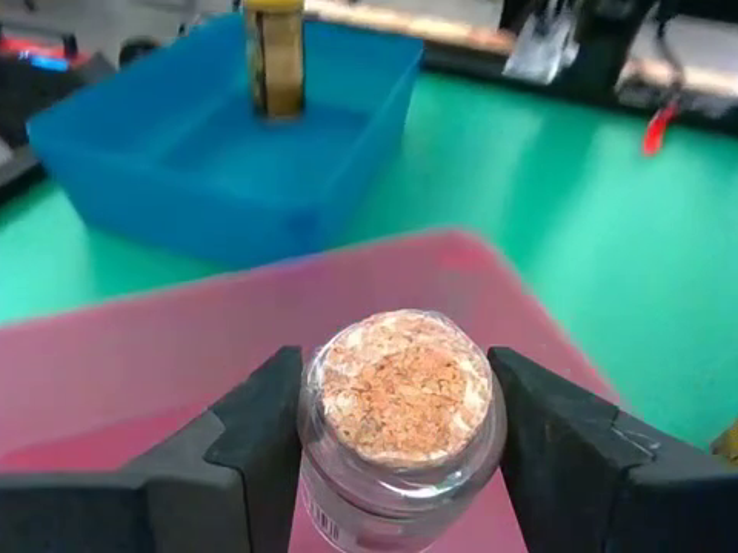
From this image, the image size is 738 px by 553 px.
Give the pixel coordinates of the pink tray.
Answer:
(89, 386)

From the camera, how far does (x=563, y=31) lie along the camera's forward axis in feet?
1.975

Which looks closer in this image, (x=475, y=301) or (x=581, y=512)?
(x=581, y=512)

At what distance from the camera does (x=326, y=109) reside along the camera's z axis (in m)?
0.462

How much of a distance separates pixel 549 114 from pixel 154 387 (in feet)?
1.437

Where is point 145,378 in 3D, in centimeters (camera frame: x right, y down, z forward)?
(-10.2, 4.6, 22.2)

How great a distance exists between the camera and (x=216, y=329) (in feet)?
0.725

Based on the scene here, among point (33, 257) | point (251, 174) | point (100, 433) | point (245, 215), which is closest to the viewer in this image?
point (100, 433)

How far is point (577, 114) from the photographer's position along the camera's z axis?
19.69 inches

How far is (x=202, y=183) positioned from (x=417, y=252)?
0.389ft

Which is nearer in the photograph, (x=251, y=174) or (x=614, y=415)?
(x=614, y=415)

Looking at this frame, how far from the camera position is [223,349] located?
230mm

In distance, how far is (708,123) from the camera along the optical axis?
48.7 centimetres

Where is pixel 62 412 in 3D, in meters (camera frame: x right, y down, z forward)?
(-0.137, 0.061, 0.216)

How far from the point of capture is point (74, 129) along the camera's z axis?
1.025 ft

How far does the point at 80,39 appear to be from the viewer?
9.077ft

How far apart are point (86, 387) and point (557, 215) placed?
32.3 centimetres

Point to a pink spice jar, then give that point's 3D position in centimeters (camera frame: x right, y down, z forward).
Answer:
(395,403), at (0.4, 2.1, 8.2)

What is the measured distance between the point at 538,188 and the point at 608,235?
67mm
